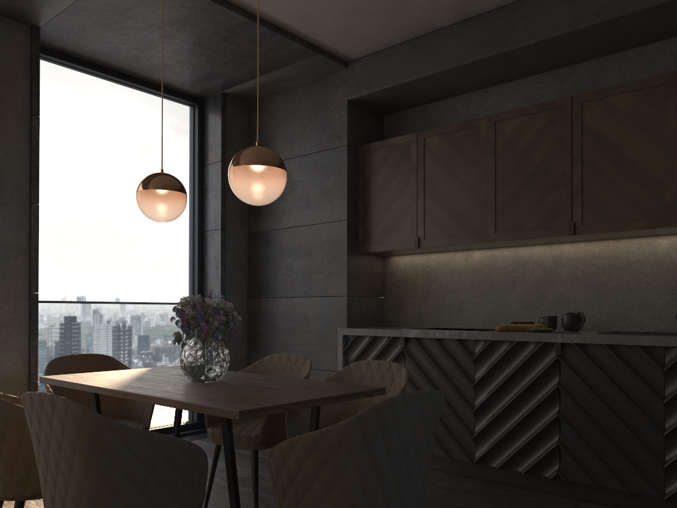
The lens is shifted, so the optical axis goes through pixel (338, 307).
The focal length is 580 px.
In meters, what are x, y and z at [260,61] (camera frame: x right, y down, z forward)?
(-0.60, -1.90, 4.49)

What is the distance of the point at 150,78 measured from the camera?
4828 mm

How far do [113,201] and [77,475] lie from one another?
3425 millimetres

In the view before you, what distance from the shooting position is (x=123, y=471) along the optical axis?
1.72 m

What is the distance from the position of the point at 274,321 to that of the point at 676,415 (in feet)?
10.4

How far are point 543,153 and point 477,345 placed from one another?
1299 mm

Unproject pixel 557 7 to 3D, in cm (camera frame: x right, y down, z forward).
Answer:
(133, -182, 354)

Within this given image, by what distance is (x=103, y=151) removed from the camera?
182 inches

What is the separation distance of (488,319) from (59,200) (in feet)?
10.9

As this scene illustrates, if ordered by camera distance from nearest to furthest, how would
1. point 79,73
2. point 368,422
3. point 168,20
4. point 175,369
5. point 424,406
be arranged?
point 368,422
point 424,406
point 175,369
point 168,20
point 79,73

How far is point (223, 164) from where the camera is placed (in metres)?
5.14

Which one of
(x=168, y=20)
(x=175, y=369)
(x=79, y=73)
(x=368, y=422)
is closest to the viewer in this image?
(x=368, y=422)

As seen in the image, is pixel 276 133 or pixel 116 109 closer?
pixel 116 109

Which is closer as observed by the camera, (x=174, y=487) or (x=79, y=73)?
(x=174, y=487)

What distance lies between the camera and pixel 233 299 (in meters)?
5.25

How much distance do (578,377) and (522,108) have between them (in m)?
1.78

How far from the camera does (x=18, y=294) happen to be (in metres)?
3.89

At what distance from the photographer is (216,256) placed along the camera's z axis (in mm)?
5155

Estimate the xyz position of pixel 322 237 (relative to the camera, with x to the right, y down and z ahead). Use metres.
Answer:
(-0.13, -0.57, 4.78)

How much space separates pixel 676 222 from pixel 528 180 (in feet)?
3.01

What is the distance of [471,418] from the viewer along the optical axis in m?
3.81

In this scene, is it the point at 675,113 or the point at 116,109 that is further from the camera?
the point at 116,109

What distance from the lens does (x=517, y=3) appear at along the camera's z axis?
12.1ft
